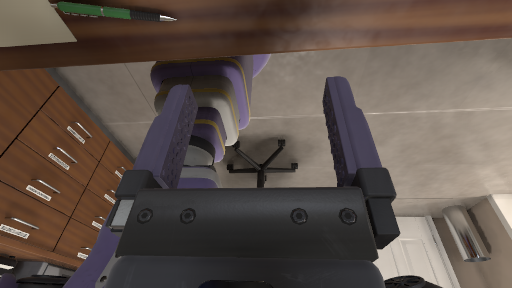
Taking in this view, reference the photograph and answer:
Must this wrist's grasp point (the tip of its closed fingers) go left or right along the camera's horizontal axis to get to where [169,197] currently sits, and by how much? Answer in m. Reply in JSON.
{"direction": "left", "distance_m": 0.027}

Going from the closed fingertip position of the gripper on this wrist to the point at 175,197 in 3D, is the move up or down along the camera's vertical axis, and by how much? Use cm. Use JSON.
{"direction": "down", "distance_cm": 4.3}

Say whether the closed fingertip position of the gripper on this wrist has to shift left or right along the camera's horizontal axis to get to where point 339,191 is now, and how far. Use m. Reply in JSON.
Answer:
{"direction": "right", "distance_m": 0.023}

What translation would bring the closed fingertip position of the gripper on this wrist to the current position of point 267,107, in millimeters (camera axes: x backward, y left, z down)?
(-1296, -68, -190)

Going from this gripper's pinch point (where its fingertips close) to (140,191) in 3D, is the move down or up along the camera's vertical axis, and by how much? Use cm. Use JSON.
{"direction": "down", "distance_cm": 4.2}

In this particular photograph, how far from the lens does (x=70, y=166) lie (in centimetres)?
126.4

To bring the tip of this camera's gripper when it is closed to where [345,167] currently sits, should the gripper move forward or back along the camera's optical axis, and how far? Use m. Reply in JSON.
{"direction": "back", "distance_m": 0.040}

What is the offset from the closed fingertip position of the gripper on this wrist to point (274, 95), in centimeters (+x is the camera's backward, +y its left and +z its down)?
(-122.1, -10.3, -24.6)

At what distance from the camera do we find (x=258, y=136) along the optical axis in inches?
64.73

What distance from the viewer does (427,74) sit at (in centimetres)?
120.2

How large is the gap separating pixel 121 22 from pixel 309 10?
0.23 m

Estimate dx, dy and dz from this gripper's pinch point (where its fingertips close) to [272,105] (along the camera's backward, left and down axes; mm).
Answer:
(-1282, -96, -200)

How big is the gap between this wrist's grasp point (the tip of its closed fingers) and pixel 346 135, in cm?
5.4

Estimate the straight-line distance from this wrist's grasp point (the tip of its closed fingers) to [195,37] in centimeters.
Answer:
22.1

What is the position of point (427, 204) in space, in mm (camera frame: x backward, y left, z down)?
(-2400, -1720, 607)

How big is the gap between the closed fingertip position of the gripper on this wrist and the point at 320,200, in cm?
7.6

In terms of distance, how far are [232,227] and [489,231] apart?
314.4 cm

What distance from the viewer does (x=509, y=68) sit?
3.798 feet

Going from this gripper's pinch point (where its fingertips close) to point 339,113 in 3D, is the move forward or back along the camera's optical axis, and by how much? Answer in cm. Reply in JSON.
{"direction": "back", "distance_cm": 2.6}

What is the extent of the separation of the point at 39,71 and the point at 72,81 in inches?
8.28
